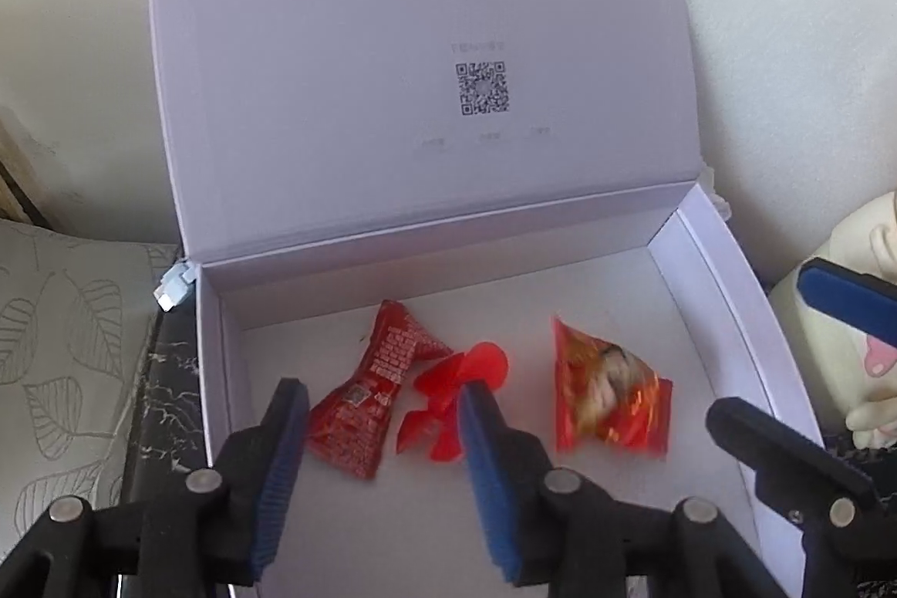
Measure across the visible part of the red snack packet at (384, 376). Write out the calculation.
Actual size ≈ 6.6 cm
Edges: (330, 463), (418, 323)
Apparent size = √((418 − 330)² + (463 − 323)²) = 165 px
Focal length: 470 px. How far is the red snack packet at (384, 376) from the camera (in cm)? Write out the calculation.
Distance = focal length × actual size ÷ apparent size = 470 × 6.6 ÷ 165 = 18.8 cm
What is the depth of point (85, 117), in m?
0.481
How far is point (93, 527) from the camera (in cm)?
6.2
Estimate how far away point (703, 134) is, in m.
0.195
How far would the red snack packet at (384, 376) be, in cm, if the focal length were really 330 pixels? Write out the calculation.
Distance = focal length × actual size ÷ apparent size = 330 × 6.6 ÷ 165 = 13.2 cm
